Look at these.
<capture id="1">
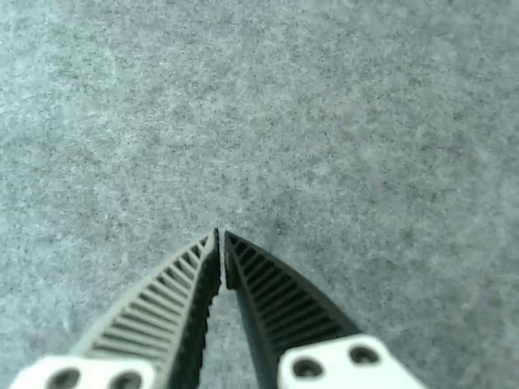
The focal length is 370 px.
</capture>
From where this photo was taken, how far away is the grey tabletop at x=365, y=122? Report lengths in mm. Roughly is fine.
Close to 169 mm.
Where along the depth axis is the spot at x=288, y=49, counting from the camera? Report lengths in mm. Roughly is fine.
Estimated at 176 mm.
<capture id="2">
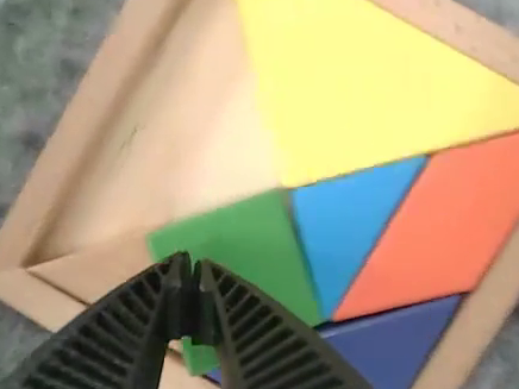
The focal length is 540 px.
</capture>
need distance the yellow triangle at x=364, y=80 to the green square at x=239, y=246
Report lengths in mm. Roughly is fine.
~51 mm
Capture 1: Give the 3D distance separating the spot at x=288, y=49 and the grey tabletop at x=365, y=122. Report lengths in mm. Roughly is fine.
Straight line: 51 mm.
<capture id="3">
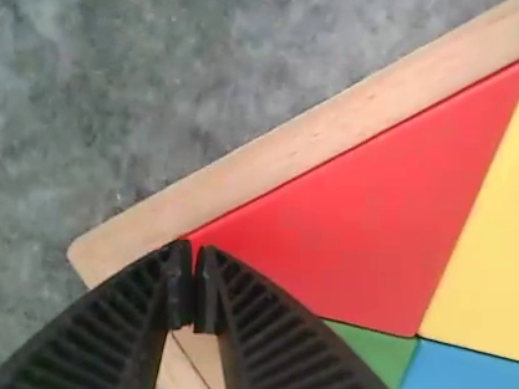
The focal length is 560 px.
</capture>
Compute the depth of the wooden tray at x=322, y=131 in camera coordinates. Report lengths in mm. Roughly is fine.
Depth: 130 mm.
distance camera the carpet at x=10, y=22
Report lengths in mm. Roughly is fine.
Roughly 120 mm.
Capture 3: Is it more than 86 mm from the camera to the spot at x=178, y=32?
yep
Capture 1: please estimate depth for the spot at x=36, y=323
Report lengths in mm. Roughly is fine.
151 mm, roughly.
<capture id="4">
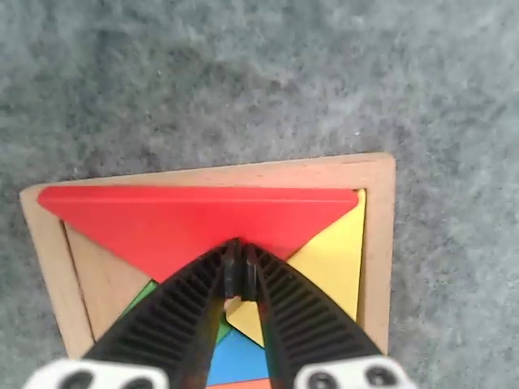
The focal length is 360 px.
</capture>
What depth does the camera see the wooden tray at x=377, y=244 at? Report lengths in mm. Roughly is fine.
Depth: 130 mm.
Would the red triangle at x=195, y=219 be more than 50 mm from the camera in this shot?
yep
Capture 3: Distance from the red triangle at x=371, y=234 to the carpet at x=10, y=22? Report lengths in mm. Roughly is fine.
~96 mm
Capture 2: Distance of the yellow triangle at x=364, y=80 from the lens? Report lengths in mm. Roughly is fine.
Maybe 132 mm.
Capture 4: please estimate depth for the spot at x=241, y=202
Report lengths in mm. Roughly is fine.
119 mm from the camera.
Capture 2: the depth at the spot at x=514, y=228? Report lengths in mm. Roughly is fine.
Depth: 133 mm.
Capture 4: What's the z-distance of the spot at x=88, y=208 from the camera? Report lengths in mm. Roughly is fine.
Maybe 115 mm.
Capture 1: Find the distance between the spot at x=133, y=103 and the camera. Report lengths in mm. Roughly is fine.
Estimated at 169 mm.
